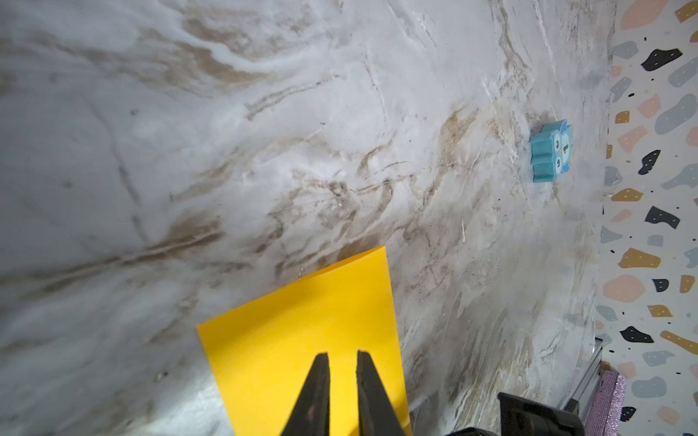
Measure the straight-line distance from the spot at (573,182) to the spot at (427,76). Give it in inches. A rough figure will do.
13
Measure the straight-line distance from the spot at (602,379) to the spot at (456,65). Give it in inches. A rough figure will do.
28
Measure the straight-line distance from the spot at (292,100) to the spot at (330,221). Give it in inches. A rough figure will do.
2
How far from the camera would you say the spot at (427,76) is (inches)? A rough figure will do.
6
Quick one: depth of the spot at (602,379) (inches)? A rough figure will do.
21
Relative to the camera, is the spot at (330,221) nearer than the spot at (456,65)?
yes
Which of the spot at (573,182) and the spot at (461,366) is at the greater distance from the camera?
spot at (573,182)
